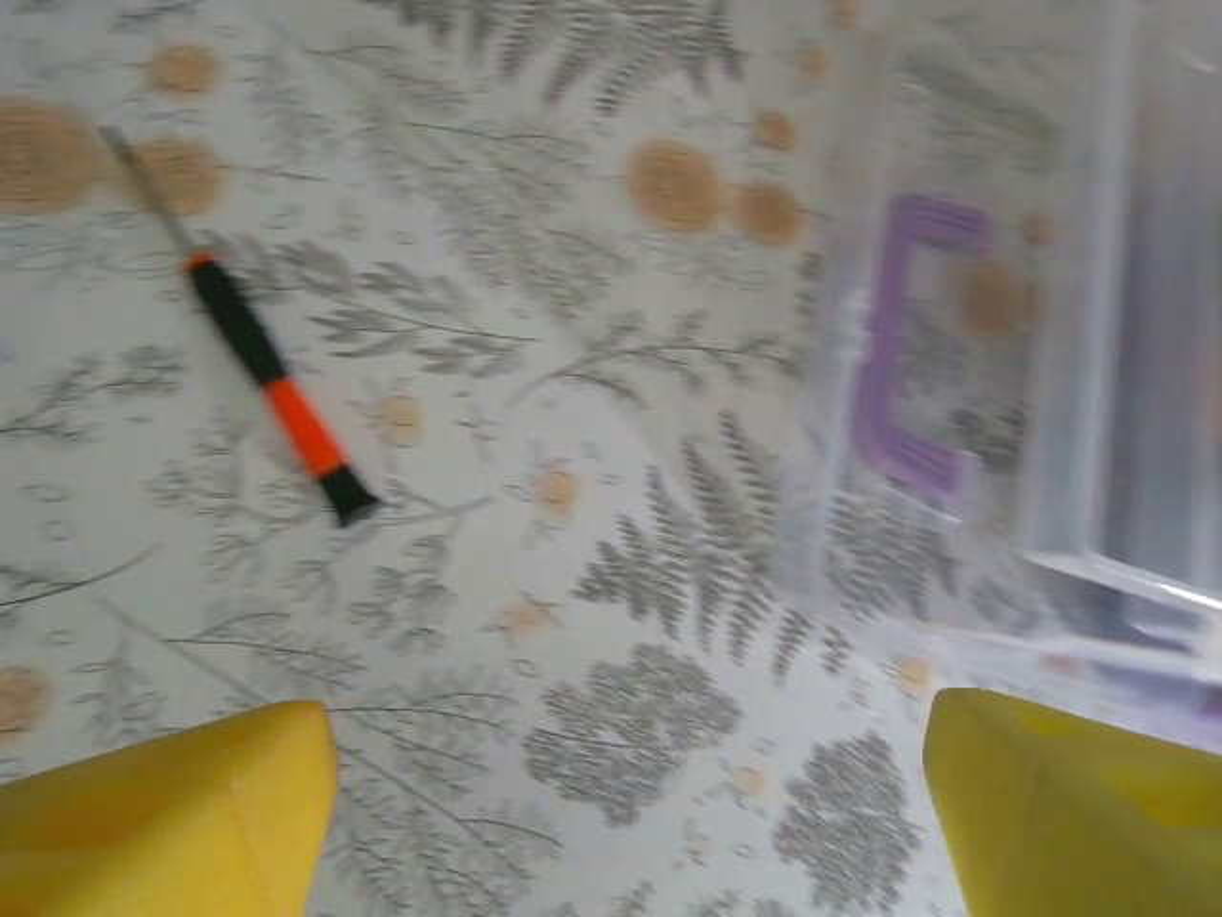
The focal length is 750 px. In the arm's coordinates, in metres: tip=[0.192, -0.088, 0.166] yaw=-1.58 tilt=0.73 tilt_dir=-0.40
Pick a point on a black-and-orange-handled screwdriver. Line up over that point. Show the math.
Black-and-orange-handled screwdriver: at (222, 297)
Going straight down, the gripper lands at: (474, 664)
Offset right in the picture ≈ -0.082 m
Offset up in the picture ≈ 0.111 m
Picture right, in the arm's axes = (cos(yaw), sin(yaw)) = (cos(-1.58), sin(-1.58)) = (-0.009, -1.000)
Picture up, in the arm's axes = (-sin(yaw), cos(yaw)) = (1.000, -0.009)
Move = offset right × picture right + offset up × picture up = -0.082 × (-0.009, -1.000) + 0.111 × (1.000, -0.009) = (0.112, 0.081) m
Goal = tip + move = (0.192, -0.088) + (0.112, 0.081) = (0.304, -0.007) m
Distance to move = √(0.112² + 0.081²) = 0.138 m
Lined up before the move (within 0.02 m)? 0.138 ≥ 0.02, so no
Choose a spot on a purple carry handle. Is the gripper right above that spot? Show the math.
Purple carry handle: at (927, 467)
Going straight down, the gripper lands at: (474, 664)
Offset right in the picture ≈ 0.179 m
Offset up in the picture ≈ 0.074 m
Picture right, in the arm's axes = (cos(yaw), sin(yaw)) = (cos(-1.58), sin(-1.58)) = (-0.009, -1.000)
Picture up, in the arm's axes = (-sin(yaw), cos(yaw)) = (1.000, -0.009)
Move = offset right × picture right + offset up × picture up = 0.179 × (-0.009, -1.000) + 0.074 × (1.000, -0.009) = (0.072, -0.180) m
Goal = tip + move = (0.192, -0.088) + (0.072, -0.180) = (0.264, -0.268) m
Distance to move = √(0.072² + (-0.180)²) = 0.194 m
Lined up (within 0.02 m)? 0.194 ≥ 0.02, so no
